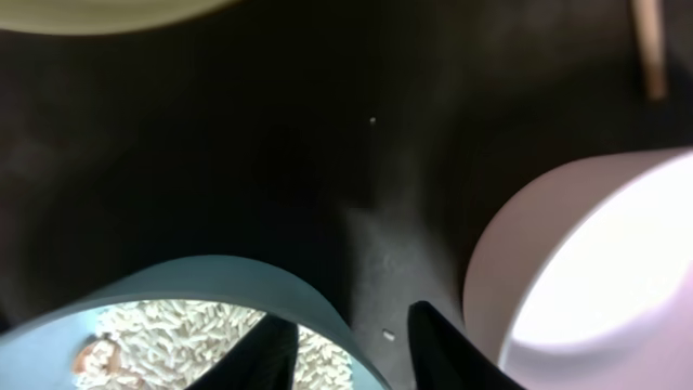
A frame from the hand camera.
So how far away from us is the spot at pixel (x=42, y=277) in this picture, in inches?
4.5 in
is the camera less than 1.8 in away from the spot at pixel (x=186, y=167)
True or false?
false
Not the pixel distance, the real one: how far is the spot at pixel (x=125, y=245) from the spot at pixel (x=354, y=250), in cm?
7.7 cm
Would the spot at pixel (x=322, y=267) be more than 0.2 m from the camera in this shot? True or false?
false
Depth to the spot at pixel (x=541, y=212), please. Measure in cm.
10.2 cm
